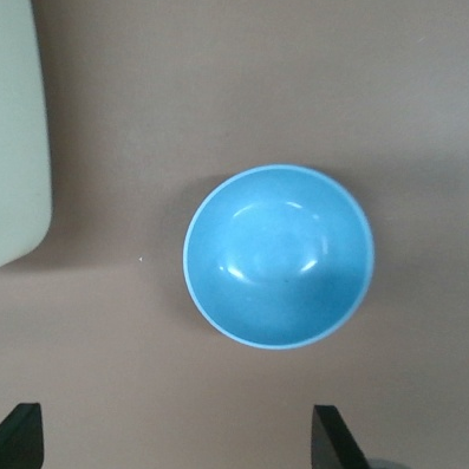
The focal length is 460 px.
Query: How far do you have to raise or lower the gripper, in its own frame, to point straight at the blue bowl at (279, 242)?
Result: It's 2.3 inches up.
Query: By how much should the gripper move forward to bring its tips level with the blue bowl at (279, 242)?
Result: Around 8.0 inches forward.
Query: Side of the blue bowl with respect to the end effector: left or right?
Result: Right for the blue bowl.
